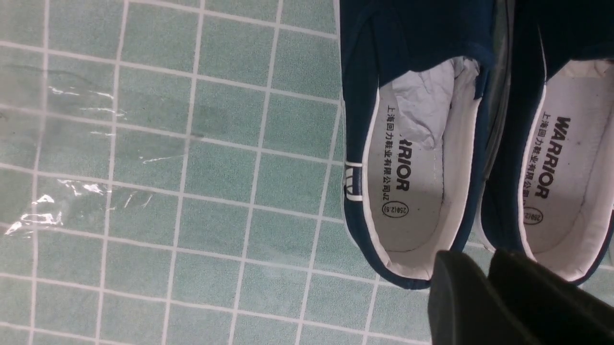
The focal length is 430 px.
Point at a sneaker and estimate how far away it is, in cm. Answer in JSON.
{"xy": [416, 43], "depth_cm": 20.5}
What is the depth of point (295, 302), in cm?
31.2
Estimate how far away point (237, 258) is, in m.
0.308
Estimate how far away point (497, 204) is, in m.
0.253
